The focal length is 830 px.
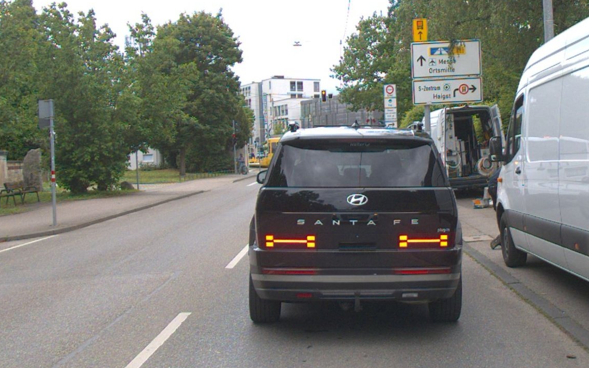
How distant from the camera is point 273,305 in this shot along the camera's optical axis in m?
7.36

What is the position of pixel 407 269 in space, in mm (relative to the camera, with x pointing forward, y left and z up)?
(6604, -902, -647)

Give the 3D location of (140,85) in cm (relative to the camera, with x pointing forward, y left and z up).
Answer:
(3502, 634, 391)

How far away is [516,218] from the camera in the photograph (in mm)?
10003

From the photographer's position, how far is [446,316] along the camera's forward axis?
744cm

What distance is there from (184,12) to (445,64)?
40.5 m

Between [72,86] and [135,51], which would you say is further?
[135,51]

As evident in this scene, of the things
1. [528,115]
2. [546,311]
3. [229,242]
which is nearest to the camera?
[546,311]

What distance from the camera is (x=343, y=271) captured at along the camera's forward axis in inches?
266

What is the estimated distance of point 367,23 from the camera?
62861mm

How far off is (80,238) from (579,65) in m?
12.9

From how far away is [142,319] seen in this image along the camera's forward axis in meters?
7.77

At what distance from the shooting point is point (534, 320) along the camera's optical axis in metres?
7.39

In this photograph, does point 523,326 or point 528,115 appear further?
point 528,115

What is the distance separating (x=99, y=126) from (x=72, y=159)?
6.74 ft

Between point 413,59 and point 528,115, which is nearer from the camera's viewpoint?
point 528,115

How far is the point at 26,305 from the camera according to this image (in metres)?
9.12

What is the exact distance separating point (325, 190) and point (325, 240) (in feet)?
1.24

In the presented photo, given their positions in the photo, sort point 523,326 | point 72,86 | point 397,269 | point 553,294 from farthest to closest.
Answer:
point 72,86, point 553,294, point 523,326, point 397,269

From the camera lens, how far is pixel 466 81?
929 inches

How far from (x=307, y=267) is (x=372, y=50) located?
57.2m

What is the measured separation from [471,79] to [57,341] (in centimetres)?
1836

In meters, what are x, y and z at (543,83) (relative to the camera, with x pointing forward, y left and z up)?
(8.69, -2.65, 1.01)
